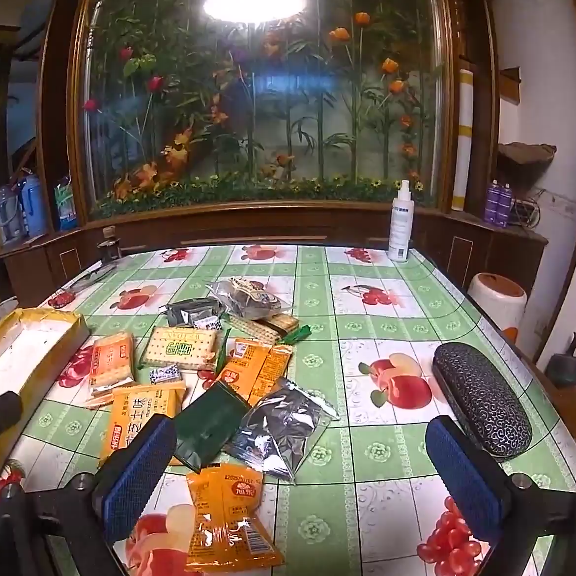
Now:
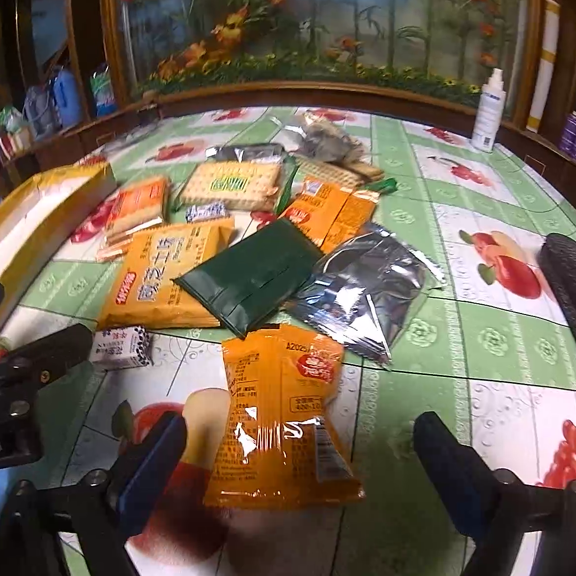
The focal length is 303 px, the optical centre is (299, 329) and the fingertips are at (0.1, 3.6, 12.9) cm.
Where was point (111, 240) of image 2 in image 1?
[95, 392]
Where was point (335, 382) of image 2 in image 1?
[258, 496]
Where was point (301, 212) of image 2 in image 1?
[233, 373]
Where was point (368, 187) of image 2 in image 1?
[284, 341]
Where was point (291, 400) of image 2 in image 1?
[229, 509]
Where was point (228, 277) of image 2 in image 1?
[185, 433]
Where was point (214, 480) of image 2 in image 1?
[190, 557]
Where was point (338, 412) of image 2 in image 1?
[263, 513]
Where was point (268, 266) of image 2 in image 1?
[210, 422]
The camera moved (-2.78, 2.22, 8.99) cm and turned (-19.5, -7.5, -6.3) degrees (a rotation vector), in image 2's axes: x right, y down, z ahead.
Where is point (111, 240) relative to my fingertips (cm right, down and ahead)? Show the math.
Match in image 1: (95, 392)
Lens distortion: too large to triangulate
Depth by eye: about 20.7 cm
Right of the camera: about -15.5 cm
Down from the camera: about -7.4 cm
Offset = (right, down, depth) - fingertips = (-15.5, -7.4, 20.7) - (0.1, 3.6, 12.9) = (-15.6, -11.0, 7.8) cm
Would the fingertips close on that exact spot? no
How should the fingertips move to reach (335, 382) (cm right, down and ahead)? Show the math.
Match in image 1: (258, 496)
Lens distortion: too large to triangulate
Depth by eye: about 13.6 cm
Right of the camera = (x - centre x) * depth / focal length = (335 - 299) * 13.6 / 303 = 1.6 cm
Down from the camera = (y - centre y) * depth / focal length = (382 - 329) * 13.6 / 303 = 2.4 cm
Offset = (right, down, depth) - fingertips = (1.6, 2.4, 13.6) - (0.1, 3.6, 12.9) = (1.5, -1.2, 0.7) cm
Would the fingertips close on that exact spot? maybe
